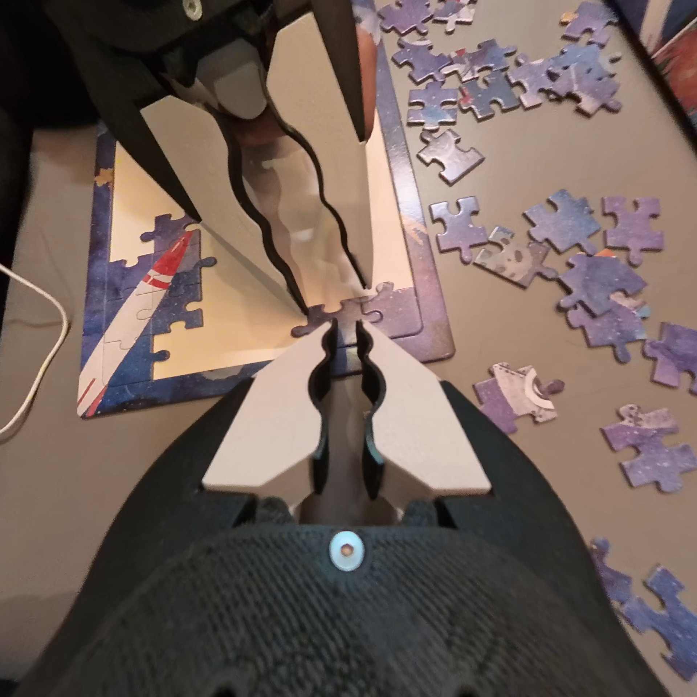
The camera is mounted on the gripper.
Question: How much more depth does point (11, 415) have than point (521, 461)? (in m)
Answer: approx. 0.105 m

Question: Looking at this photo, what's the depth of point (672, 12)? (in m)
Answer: approx. 0.167 m

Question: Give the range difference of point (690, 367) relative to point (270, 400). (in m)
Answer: approx. 0.055 m

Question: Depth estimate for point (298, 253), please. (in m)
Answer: approx. 0.178 m

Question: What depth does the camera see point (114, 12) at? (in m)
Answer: approx. 0.094 m

